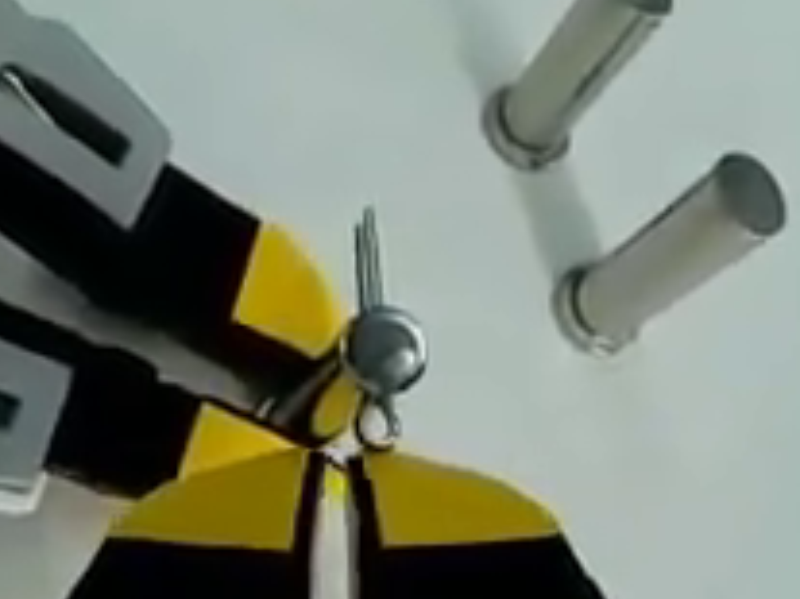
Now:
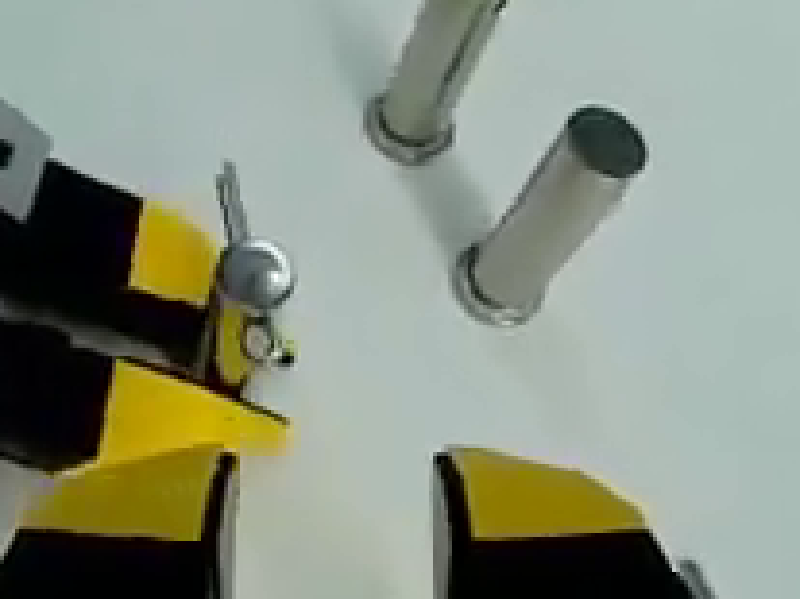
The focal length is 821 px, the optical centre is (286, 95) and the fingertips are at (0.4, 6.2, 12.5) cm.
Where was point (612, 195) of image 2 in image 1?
[745, 247]
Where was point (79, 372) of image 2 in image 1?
[163, 409]
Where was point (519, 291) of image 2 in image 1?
[618, 321]
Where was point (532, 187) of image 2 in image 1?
[660, 222]
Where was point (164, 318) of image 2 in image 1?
[264, 355]
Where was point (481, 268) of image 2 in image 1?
[585, 292]
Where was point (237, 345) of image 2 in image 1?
[347, 417]
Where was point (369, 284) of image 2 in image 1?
[476, 294]
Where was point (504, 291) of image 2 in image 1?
[604, 320]
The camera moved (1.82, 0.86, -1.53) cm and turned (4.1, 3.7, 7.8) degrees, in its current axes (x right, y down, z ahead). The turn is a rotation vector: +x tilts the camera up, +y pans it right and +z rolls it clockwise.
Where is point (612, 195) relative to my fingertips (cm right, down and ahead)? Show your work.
Match in image 1: (745, 247)
Lens distortion: too large to triangulate
Depth by eye: about 16.1 cm
Right of the camera: about 6.8 cm
Down from the camera: about 2.1 cm
Offset = (right, down, depth) - fingertips = (6.8, 2.1, 16.1) - (0.4, 6.2, 12.5) = (6.4, -4.1, 3.6) cm
Is that point where the fingertips would close? no
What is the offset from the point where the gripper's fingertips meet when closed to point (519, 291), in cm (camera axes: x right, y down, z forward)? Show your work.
Match in image 1: (618, 321)
Lens distortion: too large to triangulate
Depth by eye: about 19.4 cm
Right of the camera: about 5.8 cm
Down from the camera: about 4.9 cm
Offset = (right, down, depth) - fingertips = (5.8, 4.9, 19.4) - (0.4, 6.2, 12.5) = (5.4, -1.3, 6.9) cm
Is that point where the fingertips would close? no
